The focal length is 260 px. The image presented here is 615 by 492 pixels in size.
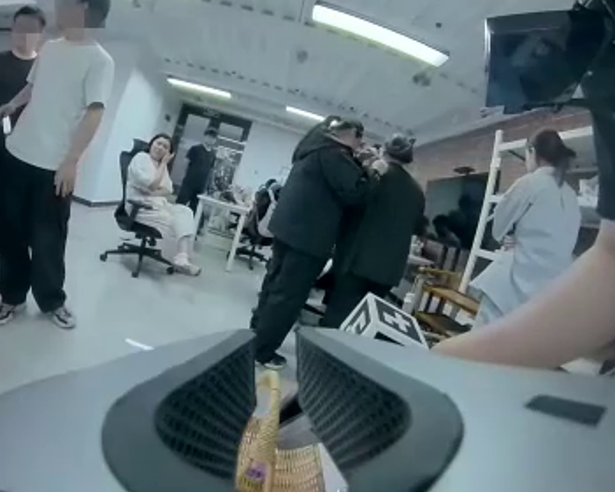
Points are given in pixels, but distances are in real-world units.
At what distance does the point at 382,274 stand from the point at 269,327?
708mm

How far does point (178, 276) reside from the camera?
2.281m

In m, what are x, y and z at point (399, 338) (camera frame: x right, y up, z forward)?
(0.085, -0.086, 0.243)

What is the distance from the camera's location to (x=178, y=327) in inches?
61.58

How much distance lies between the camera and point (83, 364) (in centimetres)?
93.7

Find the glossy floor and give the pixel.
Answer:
[27,340]

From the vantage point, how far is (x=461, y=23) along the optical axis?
166.3 centimetres

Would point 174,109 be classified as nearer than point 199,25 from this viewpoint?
No

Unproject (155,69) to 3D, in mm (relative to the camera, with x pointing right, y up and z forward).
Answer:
(-2648, 3047, 3513)

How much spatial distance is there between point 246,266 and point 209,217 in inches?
44.66

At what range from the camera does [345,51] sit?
2.578 m

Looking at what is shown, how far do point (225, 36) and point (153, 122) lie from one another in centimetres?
255.2

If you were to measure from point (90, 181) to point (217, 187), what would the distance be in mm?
2291

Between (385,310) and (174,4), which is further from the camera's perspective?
(174,4)

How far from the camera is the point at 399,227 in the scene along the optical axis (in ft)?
5.044

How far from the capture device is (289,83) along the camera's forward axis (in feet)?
12.293

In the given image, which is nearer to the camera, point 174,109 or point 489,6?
point 489,6

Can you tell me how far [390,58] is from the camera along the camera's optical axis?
2506 mm
